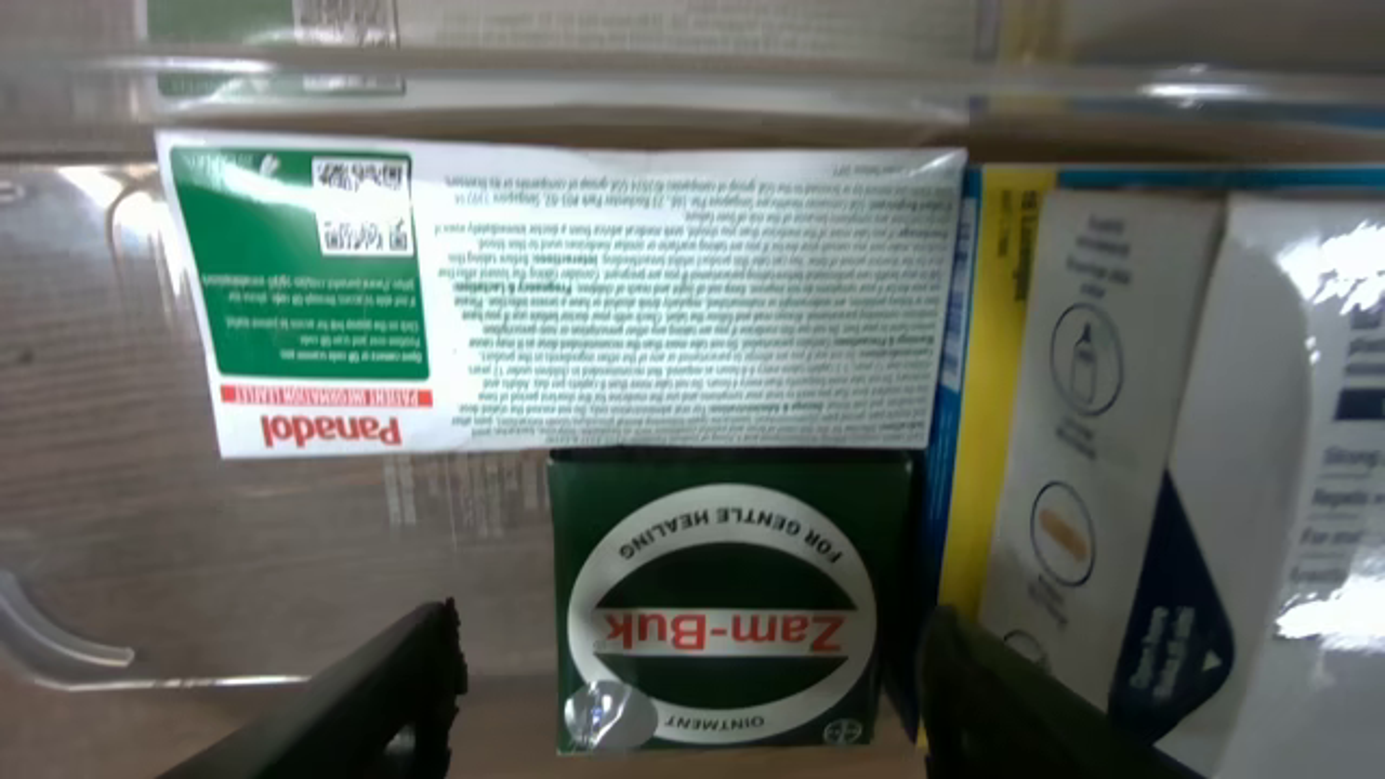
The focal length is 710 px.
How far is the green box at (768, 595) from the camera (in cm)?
13.1
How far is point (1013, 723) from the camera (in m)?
0.068
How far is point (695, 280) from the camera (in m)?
0.109
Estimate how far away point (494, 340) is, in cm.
11.1
